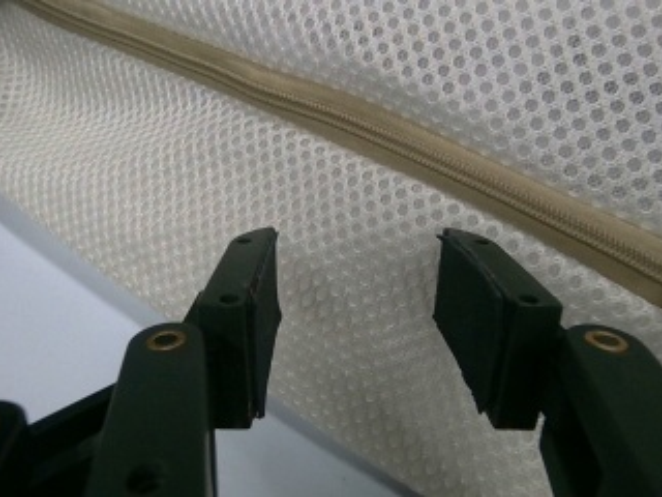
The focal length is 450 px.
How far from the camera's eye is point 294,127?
14.7 cm

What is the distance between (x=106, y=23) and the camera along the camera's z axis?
0.169m

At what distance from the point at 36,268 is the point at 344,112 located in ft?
0.394

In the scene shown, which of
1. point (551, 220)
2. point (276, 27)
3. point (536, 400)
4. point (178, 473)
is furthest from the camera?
point (276, 27)

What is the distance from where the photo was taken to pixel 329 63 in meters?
0.141

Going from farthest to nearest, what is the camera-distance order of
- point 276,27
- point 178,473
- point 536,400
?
point 276,27 → point 536,400 → point 178,473

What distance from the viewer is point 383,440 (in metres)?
0.121

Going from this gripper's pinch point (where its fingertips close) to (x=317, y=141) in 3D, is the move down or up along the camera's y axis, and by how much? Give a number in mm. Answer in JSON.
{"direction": "up", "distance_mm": 39}

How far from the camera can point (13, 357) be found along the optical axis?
142 mm

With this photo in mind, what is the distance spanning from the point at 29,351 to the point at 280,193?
9.7cm

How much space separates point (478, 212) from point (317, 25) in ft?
0.254

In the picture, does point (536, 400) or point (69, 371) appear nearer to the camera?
point (536, 400)

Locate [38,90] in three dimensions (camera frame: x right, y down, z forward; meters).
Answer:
(-0.125, -0.068, 0.187)

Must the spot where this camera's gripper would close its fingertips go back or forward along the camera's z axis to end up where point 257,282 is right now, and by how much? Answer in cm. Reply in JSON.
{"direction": "back", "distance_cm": 3.1}

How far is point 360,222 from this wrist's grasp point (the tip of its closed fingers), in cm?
1.9

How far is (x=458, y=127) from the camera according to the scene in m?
0.132

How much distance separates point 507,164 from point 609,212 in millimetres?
31

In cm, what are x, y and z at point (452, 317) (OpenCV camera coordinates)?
(2.6, 1.5, 9.7)

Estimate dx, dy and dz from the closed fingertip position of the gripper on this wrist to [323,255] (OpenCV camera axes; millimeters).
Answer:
(-8, -4, 19)

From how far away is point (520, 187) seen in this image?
108mm

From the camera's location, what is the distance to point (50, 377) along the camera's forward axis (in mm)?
139

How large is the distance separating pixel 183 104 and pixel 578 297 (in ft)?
0.464

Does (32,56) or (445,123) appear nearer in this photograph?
(445,123)

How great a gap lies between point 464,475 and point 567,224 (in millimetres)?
66

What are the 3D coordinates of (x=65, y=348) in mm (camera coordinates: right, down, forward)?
(-87, 33, 144)

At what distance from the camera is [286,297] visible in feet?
0.447
